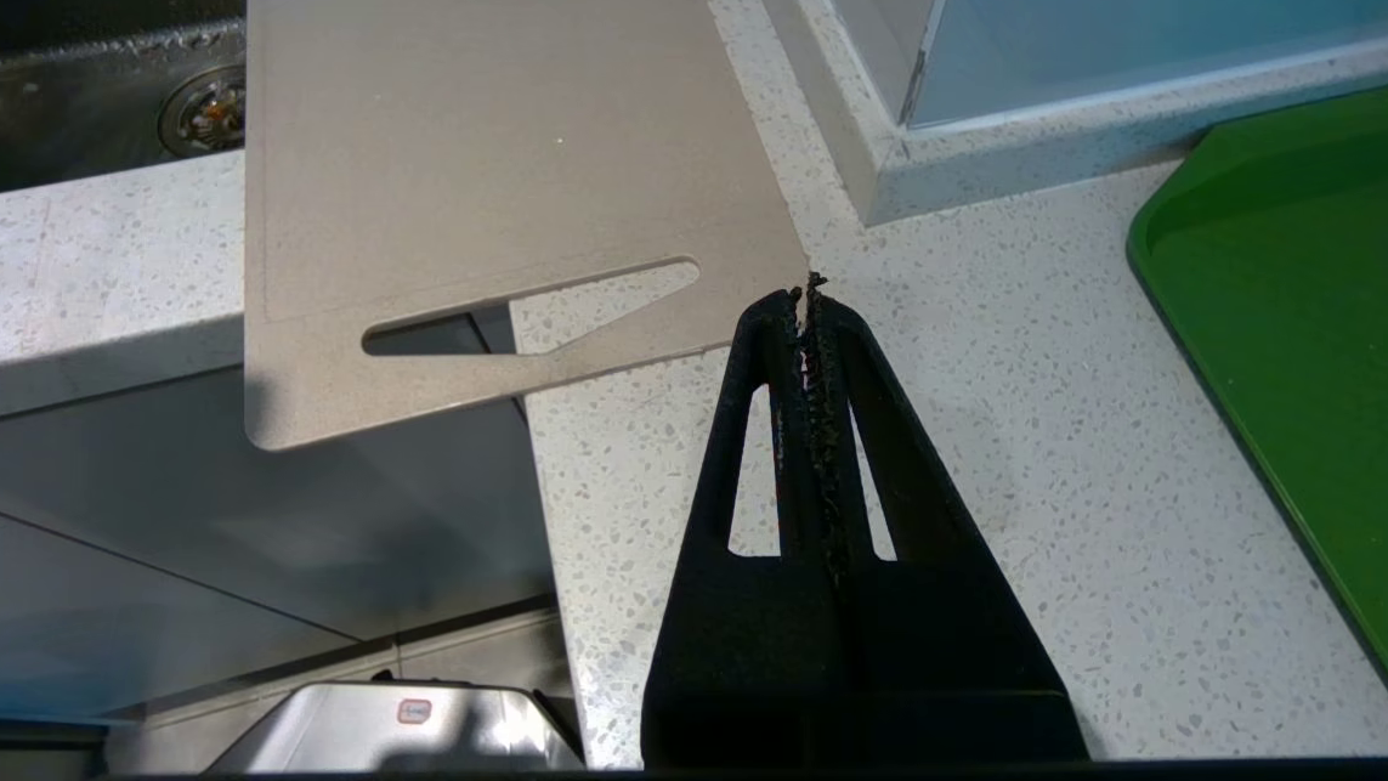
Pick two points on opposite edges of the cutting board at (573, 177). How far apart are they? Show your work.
Physical size ≈ 26.1 cm
Opposite edges: (248, 177), (774, 177)
Size in the image = 774 − 248 = 526 px
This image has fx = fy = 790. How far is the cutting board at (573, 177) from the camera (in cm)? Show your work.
Distance from the camera = focal length × physical size ÷ size in the image = 790 × 26.1 ÷ 526 = 39.2 cm
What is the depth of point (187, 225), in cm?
38.1
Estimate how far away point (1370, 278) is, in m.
0.368
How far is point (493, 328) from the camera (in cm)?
35.9
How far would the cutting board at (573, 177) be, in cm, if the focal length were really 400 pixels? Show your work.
Distance from the camera = focal length × physical size ÷ size in the image = 400 × 26.1 ÷ 526 = 19.8 cm
